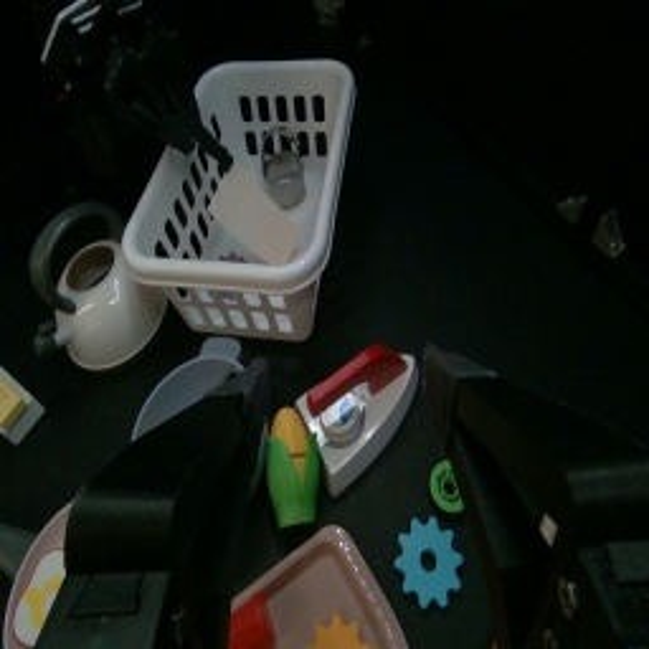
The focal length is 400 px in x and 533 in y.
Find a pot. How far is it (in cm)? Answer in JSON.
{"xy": [102, 305], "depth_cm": 39.9}
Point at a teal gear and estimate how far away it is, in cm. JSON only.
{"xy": [429, 559], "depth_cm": 31.5}
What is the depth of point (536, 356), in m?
0.387
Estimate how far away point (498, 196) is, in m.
0.505
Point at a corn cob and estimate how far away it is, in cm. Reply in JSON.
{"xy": [295, 470], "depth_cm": 32.2}
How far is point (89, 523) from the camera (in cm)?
7.0
